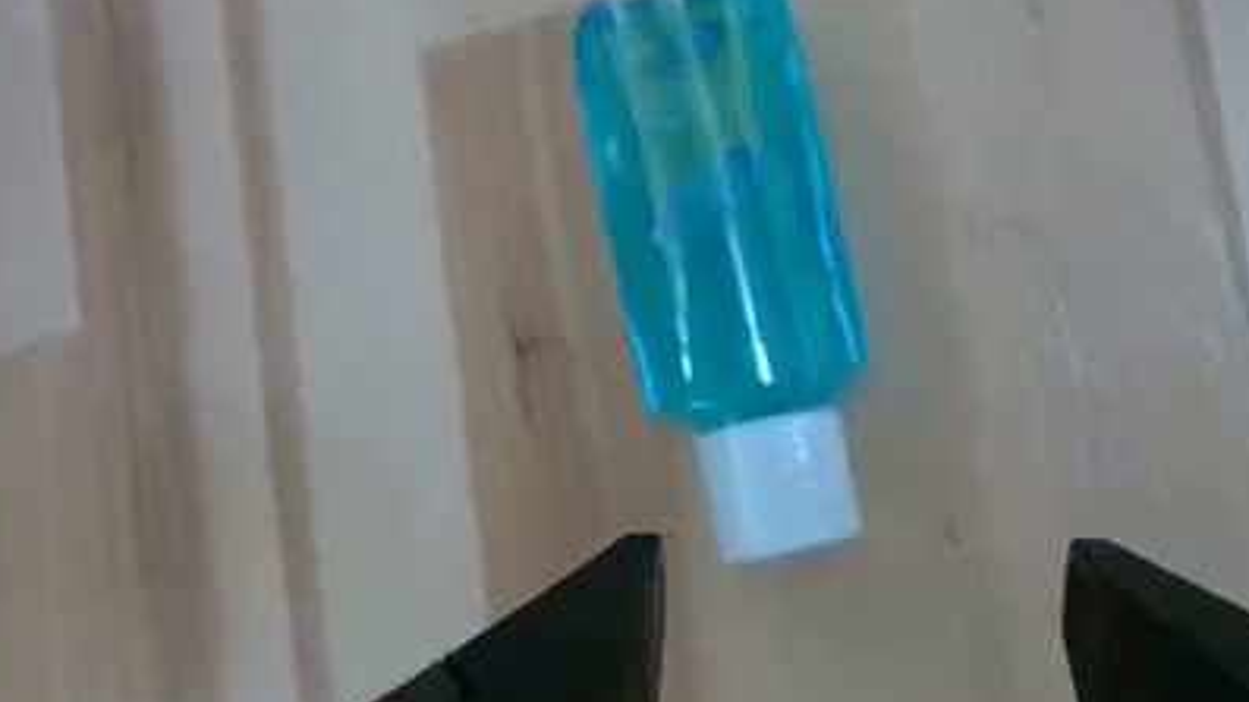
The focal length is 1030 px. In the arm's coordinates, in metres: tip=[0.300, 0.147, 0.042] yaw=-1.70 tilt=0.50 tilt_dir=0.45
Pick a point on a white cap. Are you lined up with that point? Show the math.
White cap: at (772, 461)
Spot straight below the gripper: (935, 539)
Error right in the picture: about -0.021 m
Error up in the picture: about 0.012 m
Picture right, in the arm's axes = (cos(yaw), sin(yaw)) = (cos(-1.70), sin(-1.70)) = (-0.129, -0.992)
Picture up, in the arm's axes = (-sin(yaw), cos(yaw)) = (0.992, -0.129)
Move = error right * picture right + error up * picture up = -0.021 * (-0.129, -0.992) + 0.012 * (0.992, -0.129) = (0.015, 0.019) m
Goal = tip + move = (0.300, 0.147) + (0.015, 0.019) = (0.315, 0.166) m
Distance to move = sqrt(0.015^2 + 0.019^2) = 0.024 m
Lined up (within 0.02 m)? 0.024 >= 0.02, so no
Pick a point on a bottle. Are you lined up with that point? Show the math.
Bottle: at (687, 55)
Spot straight below the gripper: (935, 539)
Error right in the picture: about -0.033 m
Error up in the picture: about 0.073 m
Picture right, in the arm's axes = (cos(yaw), sin(yaw)) = (cos(-1.70), sin(-1.70)) = (-0.129, -0.992)
Picture up, in the arm's axes = (-sin(yaw), cos(yaw)) = (0.992, -0.129)
Move = error right * picture right + error up * picture up = -0.033 * (-0.129, -0.992) + 0.073 * (0.992, -0.129) = (0.077, 0.023) m
Goal = tip + move = (0.300, 0.147) + (0.077, 0.023) = (0.377, 0.170) m
Distance to move = sqrt(0.077^2 + 0.023^2) = 0.080 m
Lined up (within 0.02 m)? 0.080 >= 0.02, so no
